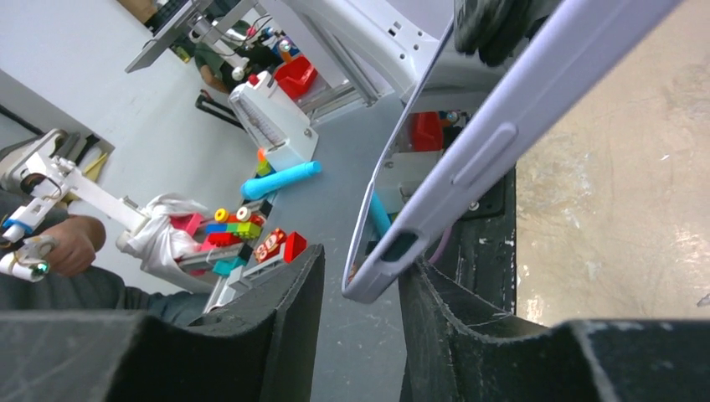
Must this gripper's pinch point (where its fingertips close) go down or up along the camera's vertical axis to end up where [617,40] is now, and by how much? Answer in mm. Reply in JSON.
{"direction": "up", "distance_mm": 48}

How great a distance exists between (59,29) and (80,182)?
1987mm

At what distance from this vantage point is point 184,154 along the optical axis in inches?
98.21

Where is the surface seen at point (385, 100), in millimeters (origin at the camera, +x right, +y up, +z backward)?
(49, 217, -751)

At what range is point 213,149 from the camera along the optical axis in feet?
8.761

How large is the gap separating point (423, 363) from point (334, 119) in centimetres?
80.9

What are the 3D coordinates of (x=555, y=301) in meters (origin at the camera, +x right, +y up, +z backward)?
(0.181, -0.089, -0.337)

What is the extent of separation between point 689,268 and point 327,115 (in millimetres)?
739

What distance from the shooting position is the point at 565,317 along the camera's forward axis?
32.3 cm

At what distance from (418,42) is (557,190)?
0.223 meters

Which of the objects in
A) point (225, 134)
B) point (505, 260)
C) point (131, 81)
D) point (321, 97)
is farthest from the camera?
point (225, 134)

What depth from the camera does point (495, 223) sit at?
16.67 inches

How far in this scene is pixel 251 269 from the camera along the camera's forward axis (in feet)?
2.080

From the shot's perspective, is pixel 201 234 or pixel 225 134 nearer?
pixel 201 234

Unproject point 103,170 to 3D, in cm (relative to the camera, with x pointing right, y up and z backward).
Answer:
(-150.2, 20.7, -209.1)

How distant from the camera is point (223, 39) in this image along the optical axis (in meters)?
1.075

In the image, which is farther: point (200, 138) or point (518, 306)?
point (200, 138)

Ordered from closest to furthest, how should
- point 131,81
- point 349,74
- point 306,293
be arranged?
point 306,293 → point 349,74 → point 131,81

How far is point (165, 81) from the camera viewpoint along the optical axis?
250.0 cm

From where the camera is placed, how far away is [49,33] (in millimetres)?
2036

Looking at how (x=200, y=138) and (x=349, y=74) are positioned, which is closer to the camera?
(x=349, y=74)

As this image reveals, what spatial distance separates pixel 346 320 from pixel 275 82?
592 mm

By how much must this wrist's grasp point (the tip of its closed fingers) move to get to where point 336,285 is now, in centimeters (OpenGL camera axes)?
(-3.5, -8.7, -37.3)

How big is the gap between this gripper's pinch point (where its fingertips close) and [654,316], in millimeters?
279

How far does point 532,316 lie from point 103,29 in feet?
9.490

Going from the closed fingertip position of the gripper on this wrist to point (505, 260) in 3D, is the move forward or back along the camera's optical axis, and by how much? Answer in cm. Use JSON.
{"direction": "forward", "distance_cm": 24.1}

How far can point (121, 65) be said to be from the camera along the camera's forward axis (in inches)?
90.49
